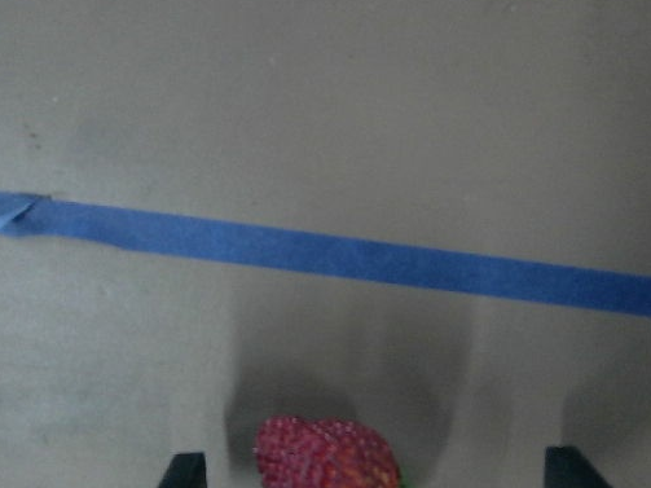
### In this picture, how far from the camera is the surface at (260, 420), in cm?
15.3 cm

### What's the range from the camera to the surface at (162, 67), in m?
0.137 m

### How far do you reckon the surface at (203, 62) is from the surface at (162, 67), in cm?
1.0 cm

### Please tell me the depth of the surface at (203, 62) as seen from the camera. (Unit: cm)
13.7 cm

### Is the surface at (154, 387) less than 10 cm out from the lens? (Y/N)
N

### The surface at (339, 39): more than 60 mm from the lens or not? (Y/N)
Y

